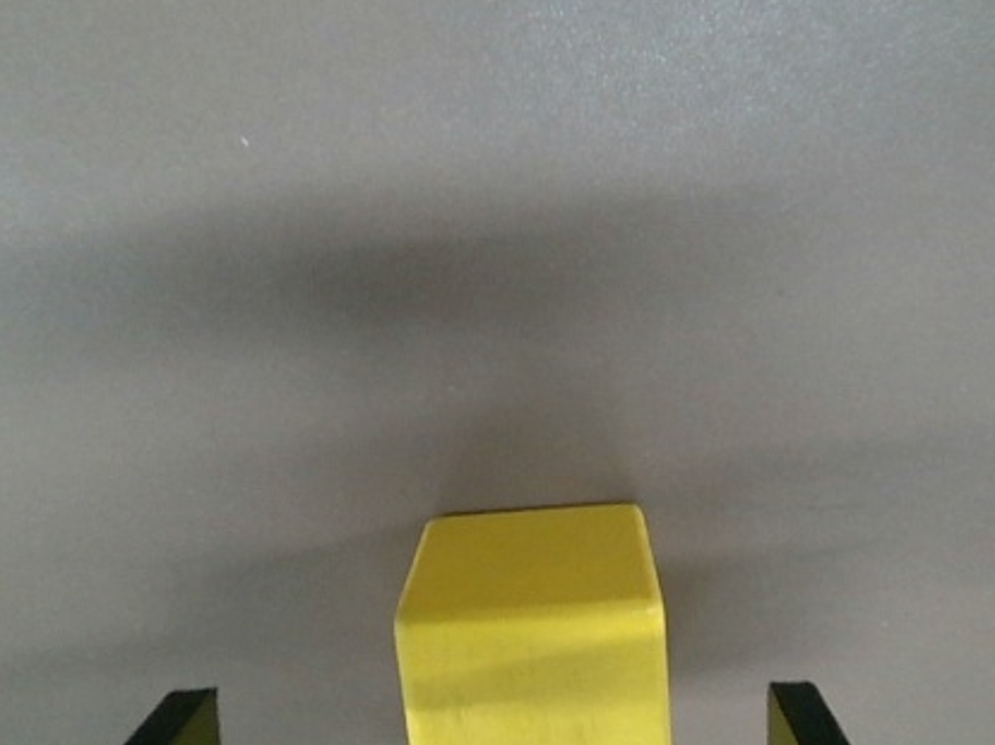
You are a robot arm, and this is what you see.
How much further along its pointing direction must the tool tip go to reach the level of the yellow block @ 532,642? Approximately 0.7 centimeters.
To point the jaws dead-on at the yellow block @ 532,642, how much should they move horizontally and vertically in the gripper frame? Go 0.7 centimeters right and 0.8 centimeters up.
